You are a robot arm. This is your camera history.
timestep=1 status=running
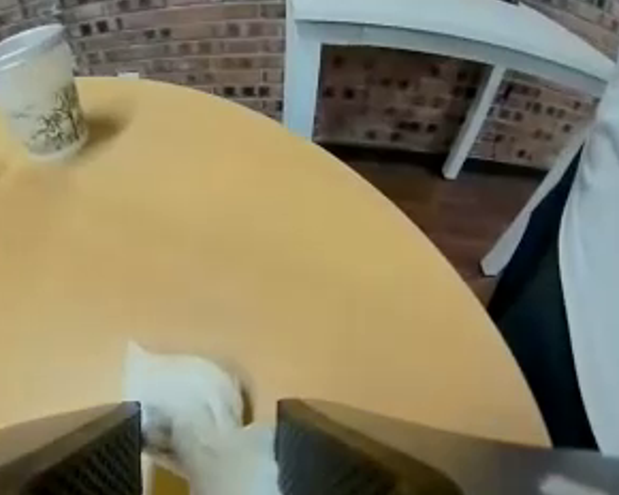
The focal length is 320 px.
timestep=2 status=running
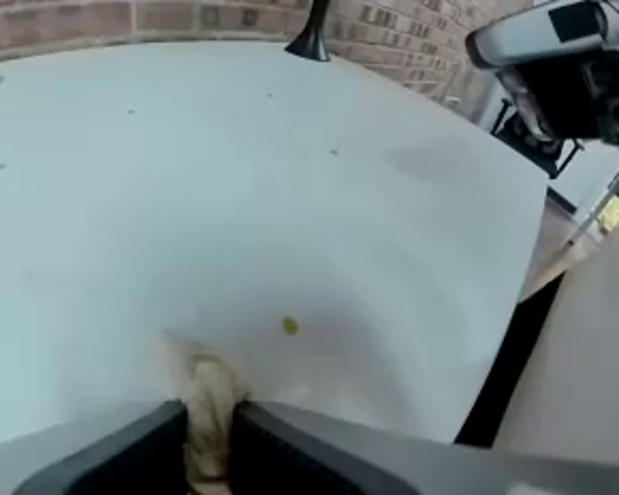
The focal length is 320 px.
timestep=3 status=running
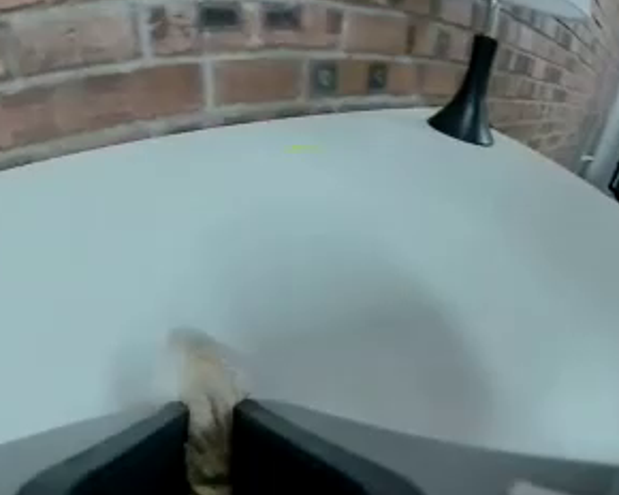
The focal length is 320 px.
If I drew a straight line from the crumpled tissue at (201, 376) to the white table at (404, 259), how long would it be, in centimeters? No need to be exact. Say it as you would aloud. fifteen centimetres
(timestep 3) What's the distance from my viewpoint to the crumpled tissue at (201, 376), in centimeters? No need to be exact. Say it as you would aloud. ten centimetres
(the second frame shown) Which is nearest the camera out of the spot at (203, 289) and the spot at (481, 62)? the spot at (203, 289)
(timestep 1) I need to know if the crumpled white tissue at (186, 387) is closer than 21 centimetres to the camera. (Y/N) Y
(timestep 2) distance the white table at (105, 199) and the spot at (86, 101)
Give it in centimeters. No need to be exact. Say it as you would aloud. seventeen centimetres
